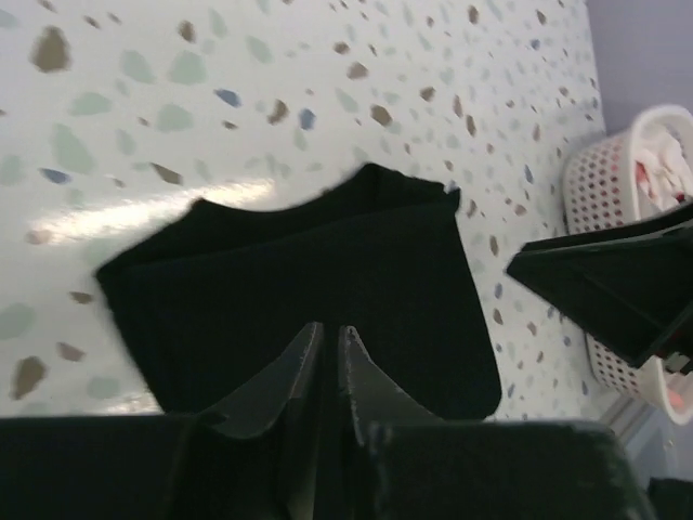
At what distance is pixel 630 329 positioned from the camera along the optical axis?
20.9cm

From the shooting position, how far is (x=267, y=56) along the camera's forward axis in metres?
0.283

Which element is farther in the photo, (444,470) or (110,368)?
(110,368)

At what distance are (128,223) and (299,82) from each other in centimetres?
15.1

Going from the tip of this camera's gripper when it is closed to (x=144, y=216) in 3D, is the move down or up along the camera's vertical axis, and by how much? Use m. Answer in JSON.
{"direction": "up", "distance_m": 0.051}

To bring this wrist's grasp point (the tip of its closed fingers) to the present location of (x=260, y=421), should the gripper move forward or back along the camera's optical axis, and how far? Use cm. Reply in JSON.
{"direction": "back", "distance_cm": 7.9}

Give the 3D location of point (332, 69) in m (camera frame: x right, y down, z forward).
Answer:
(-0.015, -0.144, 0.314)

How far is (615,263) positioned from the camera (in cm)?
20.8

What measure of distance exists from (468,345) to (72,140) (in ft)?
1.049

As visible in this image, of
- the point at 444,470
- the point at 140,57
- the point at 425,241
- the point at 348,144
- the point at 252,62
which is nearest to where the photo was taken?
the point at 444,470

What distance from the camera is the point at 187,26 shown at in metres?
0.253

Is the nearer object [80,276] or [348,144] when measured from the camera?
[80,276]

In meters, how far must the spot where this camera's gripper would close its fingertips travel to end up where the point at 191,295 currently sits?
0.127

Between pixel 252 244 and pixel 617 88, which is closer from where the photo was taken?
pixel 252 244

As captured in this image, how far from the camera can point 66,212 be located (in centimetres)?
21.4

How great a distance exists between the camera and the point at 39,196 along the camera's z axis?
208mm

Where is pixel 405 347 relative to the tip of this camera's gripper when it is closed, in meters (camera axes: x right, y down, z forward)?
(0.048, 0.040, 0.179)

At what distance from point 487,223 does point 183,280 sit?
11.56 inches

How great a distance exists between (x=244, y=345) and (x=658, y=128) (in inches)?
21.60

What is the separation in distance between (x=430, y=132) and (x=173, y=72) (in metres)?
0.215

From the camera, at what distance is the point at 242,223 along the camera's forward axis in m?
0.264

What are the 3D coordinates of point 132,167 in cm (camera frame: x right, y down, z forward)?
(-12.3, -5.3, 23.3)

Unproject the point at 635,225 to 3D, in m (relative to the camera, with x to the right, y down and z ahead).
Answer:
(0.162, -0.022, 0.241)

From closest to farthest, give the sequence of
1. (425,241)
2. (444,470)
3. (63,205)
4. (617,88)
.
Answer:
1. (444,470)
2. (63,205)
3. (425,241)
4. (617,88)

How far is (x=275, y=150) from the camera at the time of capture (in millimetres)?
284

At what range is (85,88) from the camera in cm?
22.1

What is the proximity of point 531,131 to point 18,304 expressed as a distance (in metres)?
0.478
